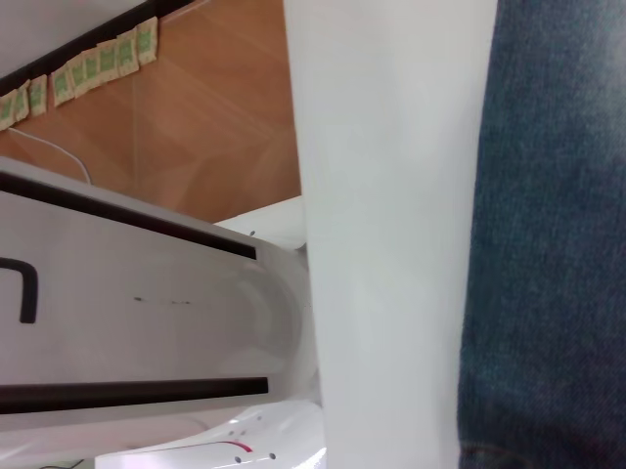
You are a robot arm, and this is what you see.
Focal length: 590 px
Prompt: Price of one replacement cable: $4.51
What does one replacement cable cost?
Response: $4.51

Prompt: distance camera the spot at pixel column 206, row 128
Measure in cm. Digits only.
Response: 125.6

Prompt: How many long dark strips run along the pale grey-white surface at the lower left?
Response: Two

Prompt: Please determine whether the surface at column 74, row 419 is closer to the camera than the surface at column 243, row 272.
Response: yep

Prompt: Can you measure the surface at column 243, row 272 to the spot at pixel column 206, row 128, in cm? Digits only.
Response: 70.2

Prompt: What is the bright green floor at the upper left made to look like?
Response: The floor isn't green; it is a brownish-orange colour.

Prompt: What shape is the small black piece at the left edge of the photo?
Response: Hook-shaped, bent at a corner

